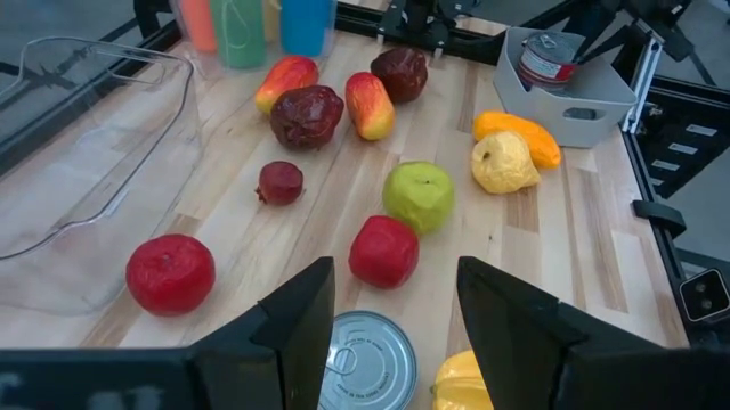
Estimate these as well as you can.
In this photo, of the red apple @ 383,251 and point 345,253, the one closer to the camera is the red apple @ 383,251.
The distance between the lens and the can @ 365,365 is 29 centimetres.
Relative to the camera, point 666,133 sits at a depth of 72 centimetres.
